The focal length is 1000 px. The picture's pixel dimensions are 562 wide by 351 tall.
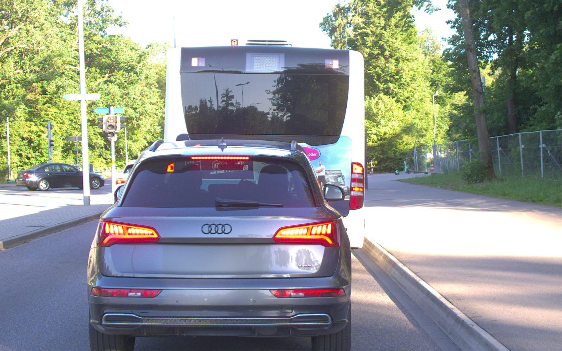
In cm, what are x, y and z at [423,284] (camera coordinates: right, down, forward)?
(156, 121, 1089)

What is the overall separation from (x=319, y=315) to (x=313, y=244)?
463mm

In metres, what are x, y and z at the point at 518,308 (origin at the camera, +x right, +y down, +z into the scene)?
(2.13, 1.21, 8.91)

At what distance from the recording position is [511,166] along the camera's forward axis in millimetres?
43898

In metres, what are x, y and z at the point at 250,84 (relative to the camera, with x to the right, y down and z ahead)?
(-0.35, -1.07, 12.33)

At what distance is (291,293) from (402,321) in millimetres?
3066

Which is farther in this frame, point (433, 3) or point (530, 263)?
point (433, 3)

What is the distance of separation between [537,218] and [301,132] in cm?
925

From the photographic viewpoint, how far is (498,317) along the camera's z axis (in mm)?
8328

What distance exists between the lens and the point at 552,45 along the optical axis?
4182cm

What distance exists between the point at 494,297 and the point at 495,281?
117 centimetres

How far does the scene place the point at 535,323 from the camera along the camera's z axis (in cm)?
812

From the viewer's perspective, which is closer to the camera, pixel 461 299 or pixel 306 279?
pixel 306 279

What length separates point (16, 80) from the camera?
68330 millimetres

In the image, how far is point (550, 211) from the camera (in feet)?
71.4

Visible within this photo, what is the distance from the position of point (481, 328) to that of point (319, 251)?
201 centimetres

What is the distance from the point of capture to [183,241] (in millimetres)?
6565

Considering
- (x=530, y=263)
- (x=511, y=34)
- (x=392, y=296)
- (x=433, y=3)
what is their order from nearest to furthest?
(x=392, y=296) < (x=530, y=263) < (x=433, y=3) < (x=511, y=34)

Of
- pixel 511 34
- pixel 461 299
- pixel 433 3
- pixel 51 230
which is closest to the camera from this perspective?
pixel 461 299

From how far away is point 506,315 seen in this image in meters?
8.52

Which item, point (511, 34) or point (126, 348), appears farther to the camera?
point (511, 34)

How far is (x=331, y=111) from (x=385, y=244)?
3.79m

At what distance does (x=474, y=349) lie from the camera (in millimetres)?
7762
